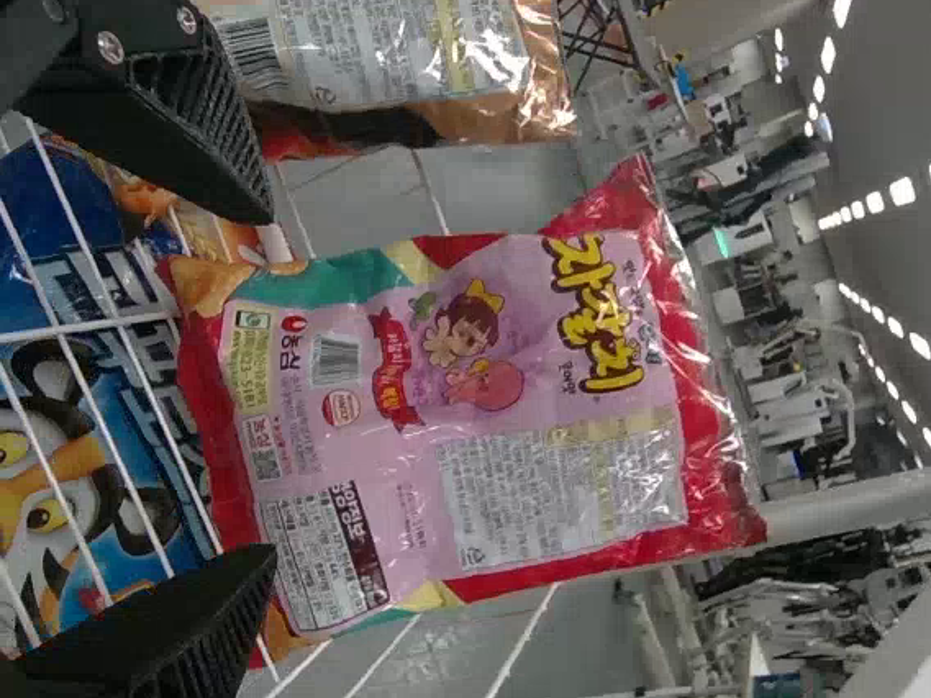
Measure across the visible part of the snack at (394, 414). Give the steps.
Actual size ≈ 21.2 cm
Edges: (205, 456), (702, 348)
Size in the image = √((702 - 205)² + (456 - 348)²) = 509 px
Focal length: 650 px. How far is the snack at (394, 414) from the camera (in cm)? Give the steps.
Distance from the camera = focal length · actual size / size in the image = 650 · 21.2 / 509 = 27.1 cm
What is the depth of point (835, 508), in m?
0.279
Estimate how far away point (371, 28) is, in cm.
23.4
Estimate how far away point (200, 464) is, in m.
0.328
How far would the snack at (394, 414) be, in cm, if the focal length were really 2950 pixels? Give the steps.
Distance from the camera = focal length · actual size / size in the image = 2950 · 21.2 / 509 = 122.9 cm
